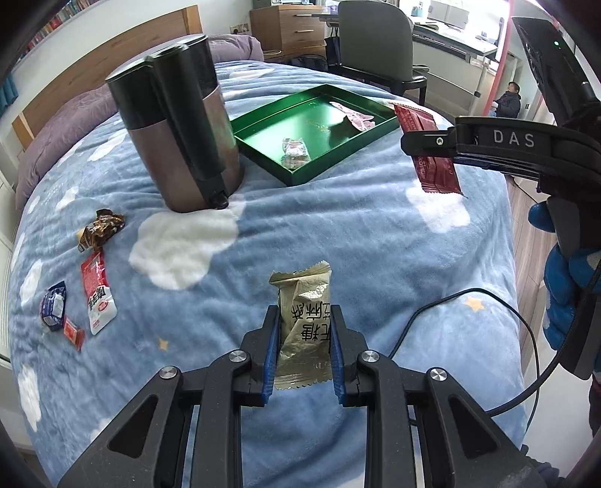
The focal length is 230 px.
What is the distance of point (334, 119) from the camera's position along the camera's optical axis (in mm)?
417

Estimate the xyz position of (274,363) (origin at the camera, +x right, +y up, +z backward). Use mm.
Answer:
(-12, -47, -91)

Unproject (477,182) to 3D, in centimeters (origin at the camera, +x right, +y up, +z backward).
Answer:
(33.1, 13.4, -32.4)

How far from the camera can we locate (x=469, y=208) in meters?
0.296

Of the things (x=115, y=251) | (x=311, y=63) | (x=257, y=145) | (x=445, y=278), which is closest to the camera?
(x=445, y=278)

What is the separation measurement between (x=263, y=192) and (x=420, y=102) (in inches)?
57.26

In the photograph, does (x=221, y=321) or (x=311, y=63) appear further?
(x=311, y=63)

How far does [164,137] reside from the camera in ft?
0.662

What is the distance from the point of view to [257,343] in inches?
3.46

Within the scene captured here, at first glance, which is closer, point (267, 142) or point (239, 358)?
point (239, 358)

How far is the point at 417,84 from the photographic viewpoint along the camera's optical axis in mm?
897

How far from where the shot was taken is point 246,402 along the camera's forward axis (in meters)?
0.066

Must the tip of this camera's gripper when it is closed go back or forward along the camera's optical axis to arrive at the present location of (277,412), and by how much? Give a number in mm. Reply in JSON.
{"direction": "forward", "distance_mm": 48}

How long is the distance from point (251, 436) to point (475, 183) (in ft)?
1.654

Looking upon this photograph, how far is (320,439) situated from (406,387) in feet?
0.524

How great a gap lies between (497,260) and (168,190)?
49.9 cm

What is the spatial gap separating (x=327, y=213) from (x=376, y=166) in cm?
12.7

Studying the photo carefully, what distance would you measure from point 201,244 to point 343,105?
0.441 metres

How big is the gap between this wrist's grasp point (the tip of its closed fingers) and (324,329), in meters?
0.030

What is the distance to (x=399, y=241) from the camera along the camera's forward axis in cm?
26.3

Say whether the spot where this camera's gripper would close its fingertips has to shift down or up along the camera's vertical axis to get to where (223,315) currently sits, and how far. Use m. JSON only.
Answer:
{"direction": "down", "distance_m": 0.031}

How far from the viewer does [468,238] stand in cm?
27.0

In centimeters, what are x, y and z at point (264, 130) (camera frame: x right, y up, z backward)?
(-7.4, 24.3, -40.6)

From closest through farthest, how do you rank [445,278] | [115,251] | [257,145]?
[445,278], [115,251], [257,145]

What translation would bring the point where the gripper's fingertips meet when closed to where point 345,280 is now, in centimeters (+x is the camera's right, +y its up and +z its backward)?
(4.7, 0.7, -11.2)

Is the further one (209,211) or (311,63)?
(311,63)

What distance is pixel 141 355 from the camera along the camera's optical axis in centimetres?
20.6
